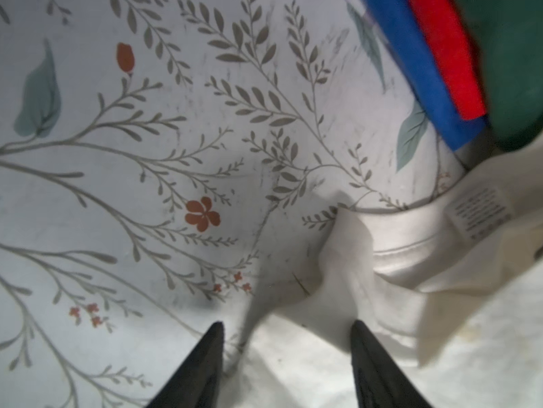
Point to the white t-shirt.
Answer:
(419, 352)

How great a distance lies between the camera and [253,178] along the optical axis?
0.11m

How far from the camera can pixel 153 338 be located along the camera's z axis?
106 mm

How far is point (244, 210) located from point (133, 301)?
0.06m

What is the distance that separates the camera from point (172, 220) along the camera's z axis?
10.2 cm

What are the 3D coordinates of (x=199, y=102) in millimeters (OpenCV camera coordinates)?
(-30, -40, 99)

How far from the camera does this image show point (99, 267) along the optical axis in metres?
0.10

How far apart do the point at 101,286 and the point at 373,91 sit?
149 millimetres

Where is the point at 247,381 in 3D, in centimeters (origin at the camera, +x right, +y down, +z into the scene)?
(-1.0, 7.6, 10.6)

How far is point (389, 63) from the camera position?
0.11 metres

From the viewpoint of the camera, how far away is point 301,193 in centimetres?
11.1

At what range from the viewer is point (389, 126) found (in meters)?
0.12

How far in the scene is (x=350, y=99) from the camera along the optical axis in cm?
11.1

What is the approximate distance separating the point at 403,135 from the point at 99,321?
0.17m

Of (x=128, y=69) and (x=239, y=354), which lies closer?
(x=128, y=69)

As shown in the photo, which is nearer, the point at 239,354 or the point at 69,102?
the point at 69,102

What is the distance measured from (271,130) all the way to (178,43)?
0.05 meters
